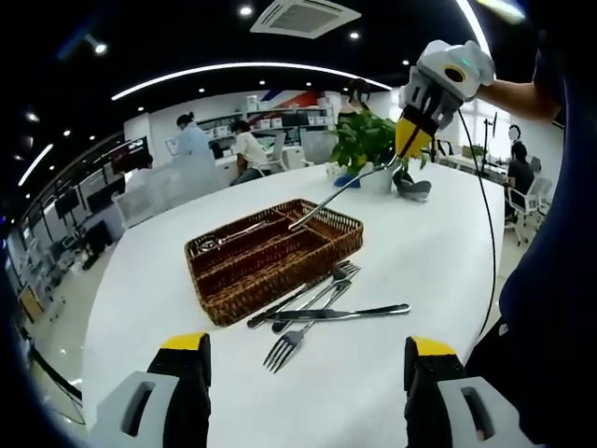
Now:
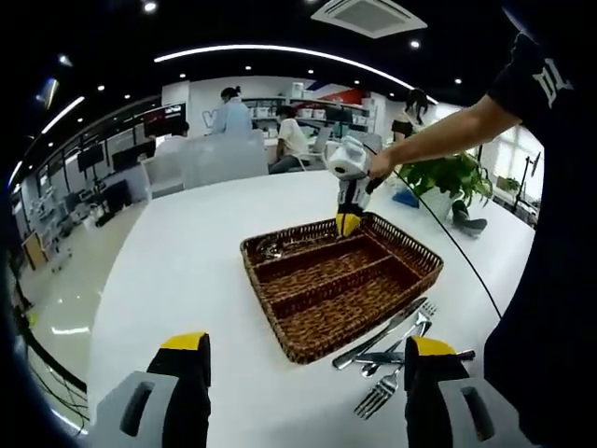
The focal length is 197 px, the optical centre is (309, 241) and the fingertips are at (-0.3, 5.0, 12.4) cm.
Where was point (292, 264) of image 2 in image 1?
[224, 252]
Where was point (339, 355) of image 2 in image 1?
[253, 316]
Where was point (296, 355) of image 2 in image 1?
[217, 319]
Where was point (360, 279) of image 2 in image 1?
[278, 254]
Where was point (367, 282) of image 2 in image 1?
[286, 256]
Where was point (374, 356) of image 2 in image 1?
[284, 314]
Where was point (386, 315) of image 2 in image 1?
[300, 279]
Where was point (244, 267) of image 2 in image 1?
[188, 262]
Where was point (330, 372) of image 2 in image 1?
[245, 332]
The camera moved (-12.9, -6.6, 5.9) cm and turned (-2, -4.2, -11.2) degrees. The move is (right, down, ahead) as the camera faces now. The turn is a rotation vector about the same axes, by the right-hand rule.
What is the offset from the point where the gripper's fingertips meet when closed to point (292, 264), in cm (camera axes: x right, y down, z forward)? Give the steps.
In image 1: (224, 252)
Lens distortion: too large to triangulate
Depth ≈ 36.7 cm
Right of the camera = (x − centre x) × depth ÷ focal length = (292 − 309) × 36.7 ÷ 197 = -3.2 cm
Down from the camera = (y − centre y) × depth ÷ focal length = (264 − 241) × 36.7 ÷ 197 = 4.3 cm
From the fingertips = (right, down, depth) − fingertips = (-3.2, 4.3, 36.7) − (-0.3, 5.0, 12.4) = (-2.9, -0.7, 24.3) cm
Between the fingers? no
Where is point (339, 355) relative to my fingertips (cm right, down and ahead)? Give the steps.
In image 1: (253, 316)
Lens distortion: too large to triangulate
Depth ≈ 24.1 cm
Right of the camera ≈ 4.1 cm
Down from the camera ≈ 15.9 cm
From the fingertips = (right, down, depth) − fingertips = (4.1, 15.9, 24.1) − (-0.3, 5.0, 12.4) = (4.4, 10.9, 11.7) cm
Between the fingers? no
